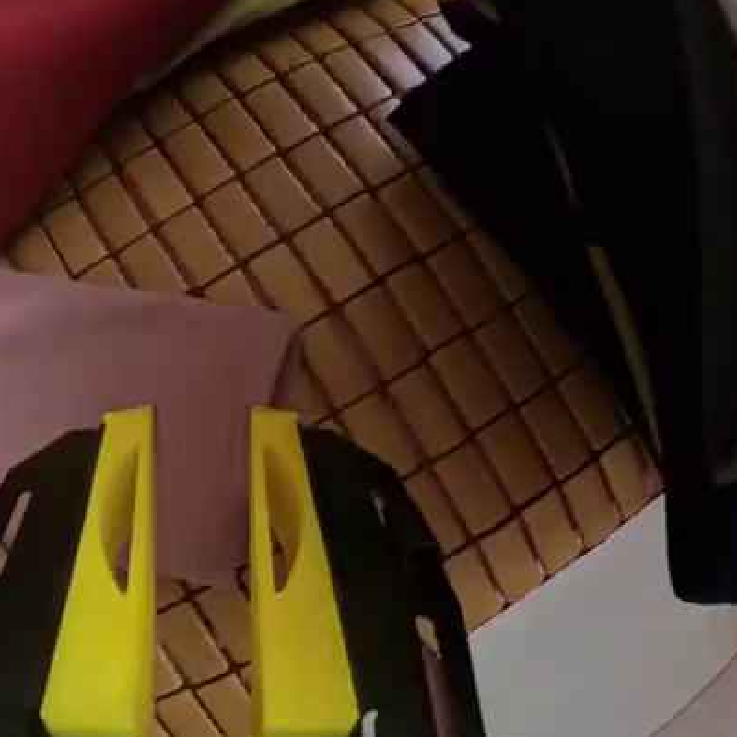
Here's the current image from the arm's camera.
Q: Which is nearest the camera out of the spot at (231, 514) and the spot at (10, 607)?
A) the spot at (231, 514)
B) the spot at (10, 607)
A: B
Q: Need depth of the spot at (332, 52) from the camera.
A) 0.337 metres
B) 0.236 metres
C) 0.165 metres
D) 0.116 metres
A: B
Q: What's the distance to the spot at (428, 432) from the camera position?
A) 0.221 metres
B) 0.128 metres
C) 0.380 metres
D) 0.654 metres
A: A
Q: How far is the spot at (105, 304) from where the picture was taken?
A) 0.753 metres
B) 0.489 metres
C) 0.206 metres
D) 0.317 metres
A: C
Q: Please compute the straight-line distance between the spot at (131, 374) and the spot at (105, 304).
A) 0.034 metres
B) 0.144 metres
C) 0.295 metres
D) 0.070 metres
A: A
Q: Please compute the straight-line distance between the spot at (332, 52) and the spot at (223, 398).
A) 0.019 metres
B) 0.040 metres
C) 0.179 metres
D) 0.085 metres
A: C
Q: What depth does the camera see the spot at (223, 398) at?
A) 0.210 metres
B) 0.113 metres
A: A
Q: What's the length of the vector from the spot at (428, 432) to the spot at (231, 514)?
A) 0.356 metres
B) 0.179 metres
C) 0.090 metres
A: C
